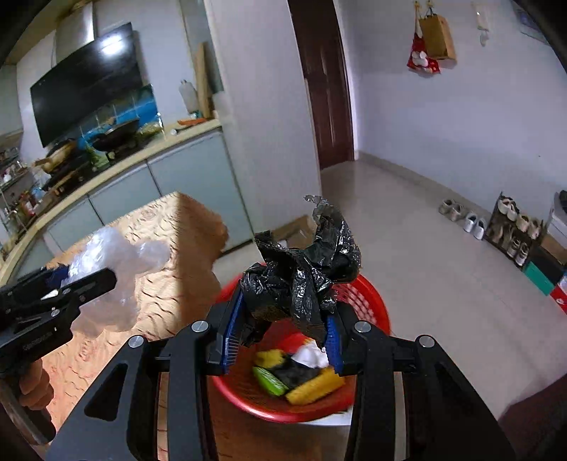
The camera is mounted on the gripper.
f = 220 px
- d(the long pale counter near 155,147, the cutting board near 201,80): 37.3 cm
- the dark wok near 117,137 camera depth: 80.1 cm
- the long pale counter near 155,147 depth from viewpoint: 80.5 cm
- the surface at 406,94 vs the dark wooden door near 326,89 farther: the dark wooden door near 326,89
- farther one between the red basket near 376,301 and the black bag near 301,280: the red basket
